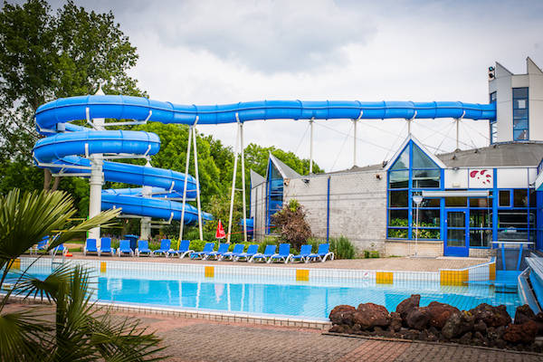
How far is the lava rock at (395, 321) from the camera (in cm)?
657.8
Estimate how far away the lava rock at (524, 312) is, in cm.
633.0
